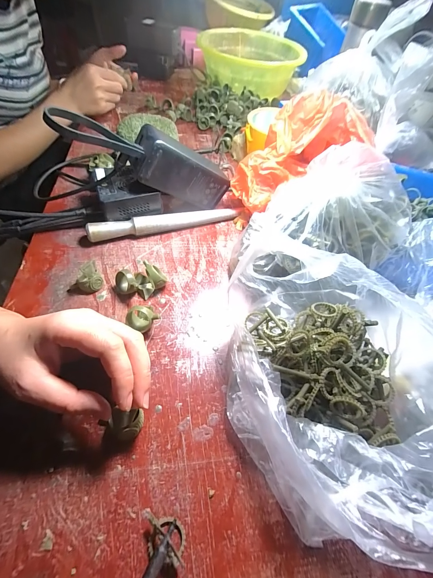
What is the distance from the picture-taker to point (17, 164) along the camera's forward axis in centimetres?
47.6

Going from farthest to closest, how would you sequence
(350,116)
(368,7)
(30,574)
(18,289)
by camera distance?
(368,7)
(350,116)
(18,289)
(30,574)

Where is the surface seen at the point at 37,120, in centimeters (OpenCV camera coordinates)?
(-32.1, -30.2, 46.5)

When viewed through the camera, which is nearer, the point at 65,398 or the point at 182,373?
the point at 65,398

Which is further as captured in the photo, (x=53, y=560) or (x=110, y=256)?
(x=110, y=256)

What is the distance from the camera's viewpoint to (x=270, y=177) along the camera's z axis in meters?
0.344

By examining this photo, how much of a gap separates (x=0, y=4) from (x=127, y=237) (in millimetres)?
497

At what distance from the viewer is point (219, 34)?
71.5 cm

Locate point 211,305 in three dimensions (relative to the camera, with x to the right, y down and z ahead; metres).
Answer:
(-0.006, 0.019, 0.300)

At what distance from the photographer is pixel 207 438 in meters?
0.221

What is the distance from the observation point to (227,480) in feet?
0.674

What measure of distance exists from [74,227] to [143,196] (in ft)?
0.351

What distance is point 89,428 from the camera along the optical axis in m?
0.218

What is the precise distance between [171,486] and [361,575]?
14.6 centimetres

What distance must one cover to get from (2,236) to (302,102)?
1.402 feet

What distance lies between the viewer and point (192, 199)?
1.205ft

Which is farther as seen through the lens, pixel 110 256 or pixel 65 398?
pixel 110 256

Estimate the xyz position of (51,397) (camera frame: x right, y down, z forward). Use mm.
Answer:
(-117, 77, 183)

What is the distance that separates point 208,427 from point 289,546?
0.315 feet

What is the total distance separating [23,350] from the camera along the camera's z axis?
0.188 meters

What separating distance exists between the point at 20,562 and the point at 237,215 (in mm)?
394

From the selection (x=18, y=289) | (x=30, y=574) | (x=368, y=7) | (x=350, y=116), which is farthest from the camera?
(x=368, y=7)

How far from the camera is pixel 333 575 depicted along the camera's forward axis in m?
0.180
